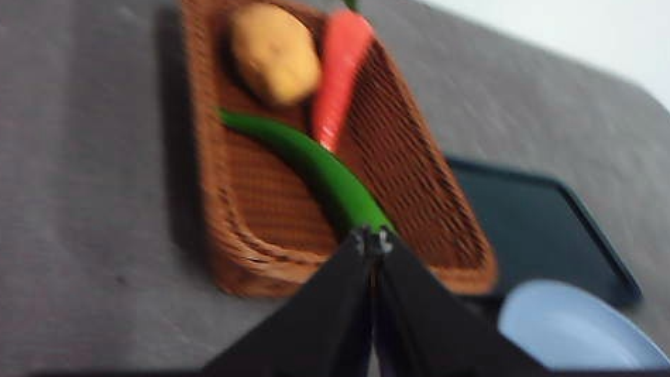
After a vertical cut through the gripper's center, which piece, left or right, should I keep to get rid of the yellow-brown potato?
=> right
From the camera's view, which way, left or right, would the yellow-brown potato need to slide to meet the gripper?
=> right
